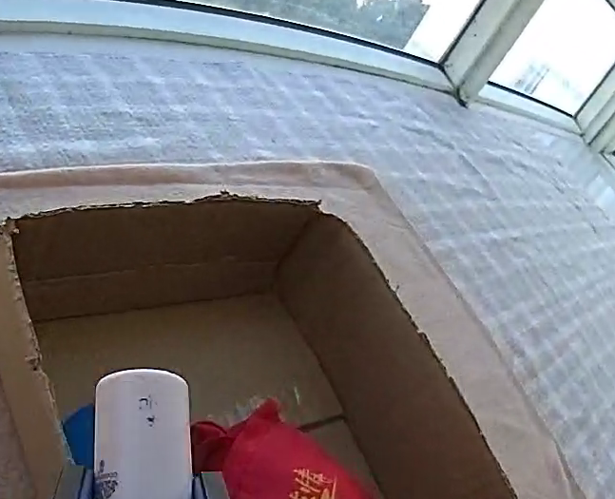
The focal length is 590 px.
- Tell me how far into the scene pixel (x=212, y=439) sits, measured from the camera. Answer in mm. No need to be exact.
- 206 millimeters
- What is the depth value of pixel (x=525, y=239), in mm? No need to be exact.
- 625 millimeters
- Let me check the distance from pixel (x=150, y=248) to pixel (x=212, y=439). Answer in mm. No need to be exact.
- 89 millimeters
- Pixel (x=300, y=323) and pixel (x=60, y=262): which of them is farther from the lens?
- pixel (x=300, y=323)
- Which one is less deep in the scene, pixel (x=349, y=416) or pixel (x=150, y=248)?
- pixel (x=150, y=248)
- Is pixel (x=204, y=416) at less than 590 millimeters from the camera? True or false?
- true
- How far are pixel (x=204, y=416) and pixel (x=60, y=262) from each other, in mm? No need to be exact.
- 92 millimeters
